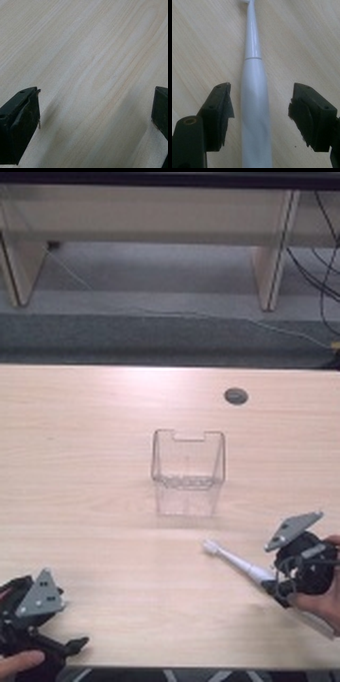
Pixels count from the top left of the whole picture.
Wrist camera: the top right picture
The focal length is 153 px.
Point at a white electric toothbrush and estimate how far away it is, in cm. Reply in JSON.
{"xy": [255, 115], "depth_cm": 12.7}
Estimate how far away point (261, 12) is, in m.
0.160
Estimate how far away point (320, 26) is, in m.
0.165
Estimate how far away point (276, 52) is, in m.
0.157
